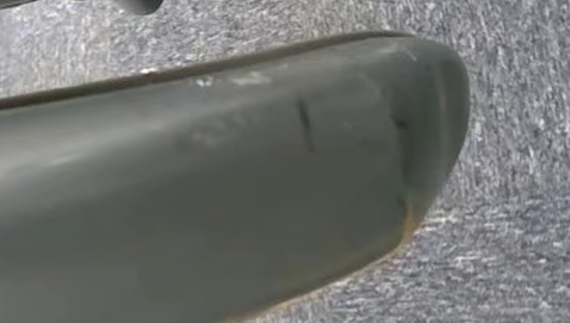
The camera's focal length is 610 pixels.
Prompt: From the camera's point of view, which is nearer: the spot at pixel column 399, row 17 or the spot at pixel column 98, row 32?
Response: the spot at pixel column 399, row 17

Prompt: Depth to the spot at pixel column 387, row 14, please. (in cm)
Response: 55.6 centimeters

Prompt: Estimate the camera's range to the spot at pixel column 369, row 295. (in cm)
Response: 56.9 centimeters

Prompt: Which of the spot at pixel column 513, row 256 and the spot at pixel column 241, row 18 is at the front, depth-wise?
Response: the spot at pixel column 513, row 256

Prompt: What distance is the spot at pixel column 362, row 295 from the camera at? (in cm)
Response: 57.2 centimeters

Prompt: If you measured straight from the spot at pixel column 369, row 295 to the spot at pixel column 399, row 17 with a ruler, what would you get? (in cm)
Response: 25.4 centimeters

